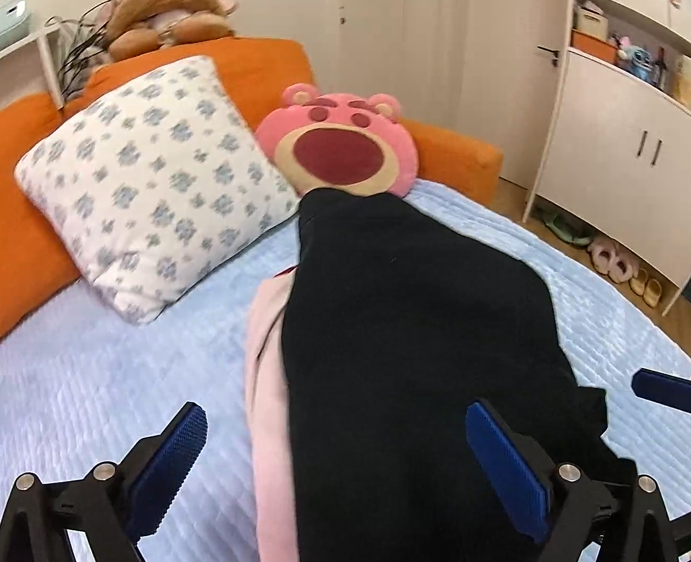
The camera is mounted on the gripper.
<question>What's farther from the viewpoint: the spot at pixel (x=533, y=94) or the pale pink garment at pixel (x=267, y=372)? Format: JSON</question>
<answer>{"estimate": "spot at pixel (x=533, y=94)"}</answer>
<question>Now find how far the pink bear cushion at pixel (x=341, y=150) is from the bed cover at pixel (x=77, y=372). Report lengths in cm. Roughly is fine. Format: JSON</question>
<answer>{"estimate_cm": 54}</answer>
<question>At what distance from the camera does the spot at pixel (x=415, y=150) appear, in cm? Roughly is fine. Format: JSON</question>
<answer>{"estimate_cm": 65}</answer>
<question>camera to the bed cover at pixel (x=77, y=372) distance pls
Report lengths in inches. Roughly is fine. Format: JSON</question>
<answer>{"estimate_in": 13}</answer>
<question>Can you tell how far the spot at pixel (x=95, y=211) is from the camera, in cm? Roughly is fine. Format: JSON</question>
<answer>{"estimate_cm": 33}</answer>
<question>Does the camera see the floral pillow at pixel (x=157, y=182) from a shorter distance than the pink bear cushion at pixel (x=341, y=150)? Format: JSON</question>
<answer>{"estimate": true}</answer>
